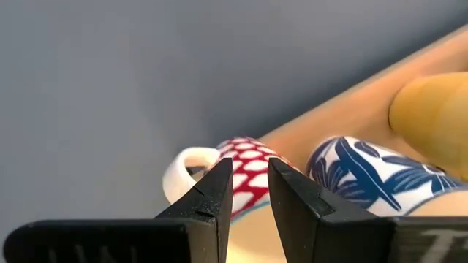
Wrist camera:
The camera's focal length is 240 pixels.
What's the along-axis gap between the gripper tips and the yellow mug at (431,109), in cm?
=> Around 9.1 centimeters to go.
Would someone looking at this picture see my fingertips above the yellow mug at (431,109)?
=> No.
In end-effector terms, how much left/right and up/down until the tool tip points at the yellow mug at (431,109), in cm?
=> Adjust 15.2 centimeters to the right and 0.5 centimeters up.
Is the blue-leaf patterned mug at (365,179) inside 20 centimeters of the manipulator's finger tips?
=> Yes.
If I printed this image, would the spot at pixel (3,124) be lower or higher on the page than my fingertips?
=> In the image, the spot at pixel (3,124) appears higher than the fingertips.
